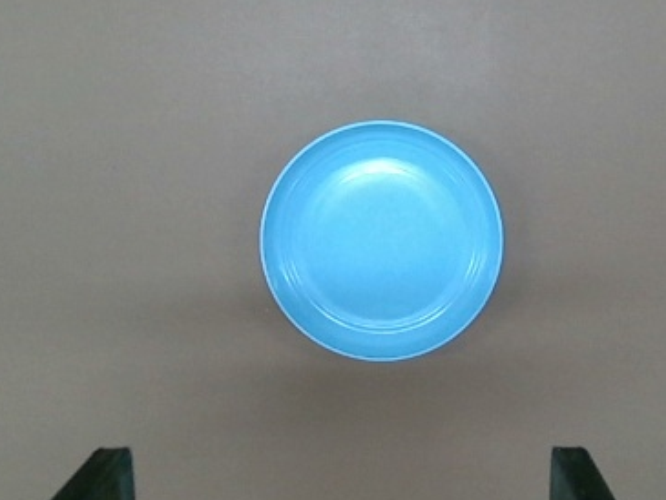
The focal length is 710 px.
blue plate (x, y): (x=378, y=238)
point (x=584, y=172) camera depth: 0.580 m
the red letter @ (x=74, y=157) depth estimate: Not visible
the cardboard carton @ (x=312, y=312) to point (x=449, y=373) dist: No cardboard carton in view
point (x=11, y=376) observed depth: 0.642 m
